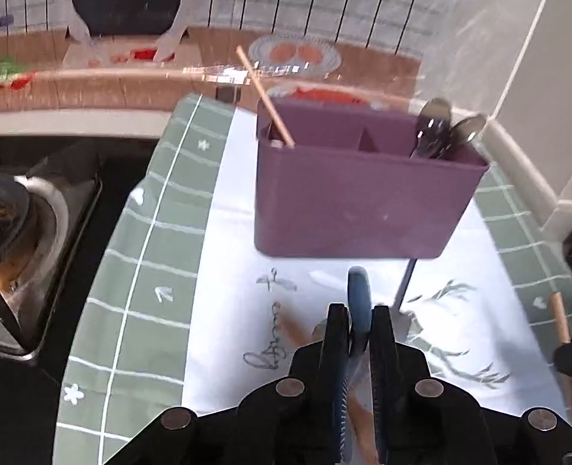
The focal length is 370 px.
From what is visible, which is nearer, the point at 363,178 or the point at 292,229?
the point at 363,178

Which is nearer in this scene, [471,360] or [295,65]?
[471,360]

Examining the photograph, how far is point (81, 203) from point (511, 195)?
1.597 ft

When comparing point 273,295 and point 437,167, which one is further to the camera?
point 273,295

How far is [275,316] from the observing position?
27.9 cm

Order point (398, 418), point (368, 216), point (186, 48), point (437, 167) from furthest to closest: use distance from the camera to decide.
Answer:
point (186, 48) > point (368, 216) > point (437, 167) > point (398, 418)

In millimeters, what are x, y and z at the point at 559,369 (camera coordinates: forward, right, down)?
(166, 160, 87)

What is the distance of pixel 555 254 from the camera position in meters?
0.365

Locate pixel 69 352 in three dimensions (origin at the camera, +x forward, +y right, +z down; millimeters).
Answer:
(224, -160, 85)

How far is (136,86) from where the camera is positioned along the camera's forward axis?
17.35 inches

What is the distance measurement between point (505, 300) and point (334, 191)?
20.4cm

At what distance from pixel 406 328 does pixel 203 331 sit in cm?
15.7

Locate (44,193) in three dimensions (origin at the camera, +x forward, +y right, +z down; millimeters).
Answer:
(320, -253, -36)

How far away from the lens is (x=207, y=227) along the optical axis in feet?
1.090

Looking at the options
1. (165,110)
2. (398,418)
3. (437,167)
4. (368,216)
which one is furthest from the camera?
(165,110)

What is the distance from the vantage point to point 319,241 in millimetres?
303

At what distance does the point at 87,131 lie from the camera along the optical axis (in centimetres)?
41.8

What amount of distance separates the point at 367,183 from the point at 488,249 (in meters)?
0.189

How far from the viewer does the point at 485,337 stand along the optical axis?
0.912 ft

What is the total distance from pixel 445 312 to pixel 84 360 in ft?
0.946

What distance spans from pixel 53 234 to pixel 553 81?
0.585 meters

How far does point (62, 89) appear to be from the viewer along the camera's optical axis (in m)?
0.430

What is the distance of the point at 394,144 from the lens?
1.047 ft
